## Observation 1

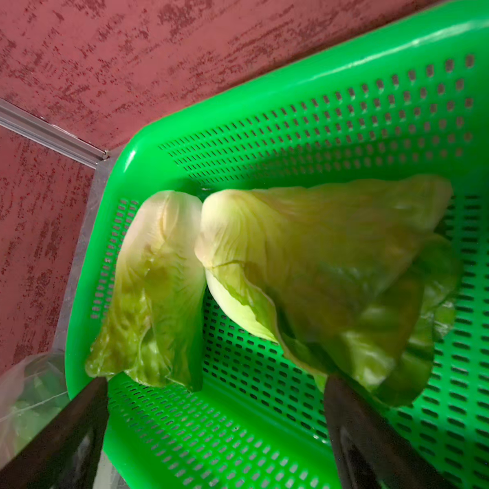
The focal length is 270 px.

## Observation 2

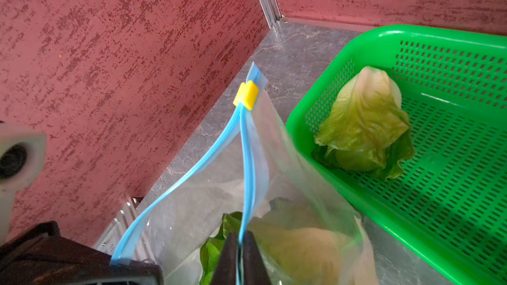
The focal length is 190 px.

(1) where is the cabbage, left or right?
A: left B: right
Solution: B
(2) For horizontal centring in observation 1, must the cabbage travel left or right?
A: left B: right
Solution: B
